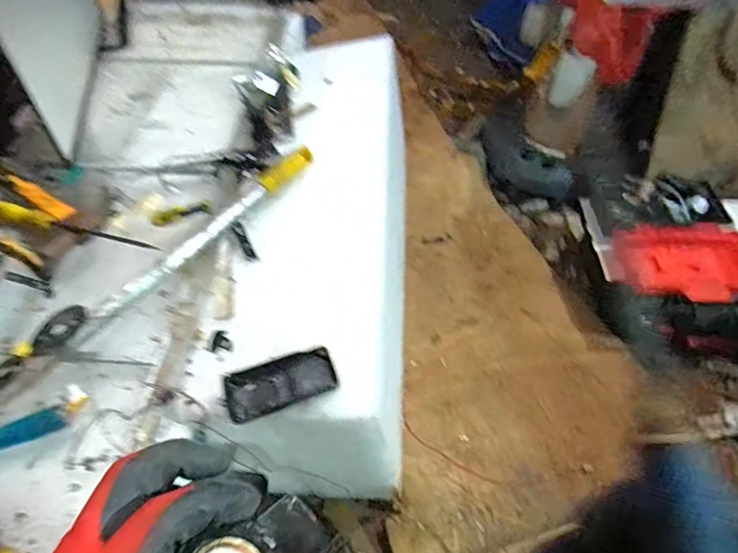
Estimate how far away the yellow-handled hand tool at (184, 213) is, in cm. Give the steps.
Opposite edges: (151, 221), (210, 206)
True span parallel to the image plane: about 8.8 cm
Apparent span = sqrt((210 - 151)^2 + (221 - 206)^2) = 61 px
Focal length: about 490 px
Distance = focal length * true span / apparent span = 490 * 8.8 / 61 = 70.7 cm
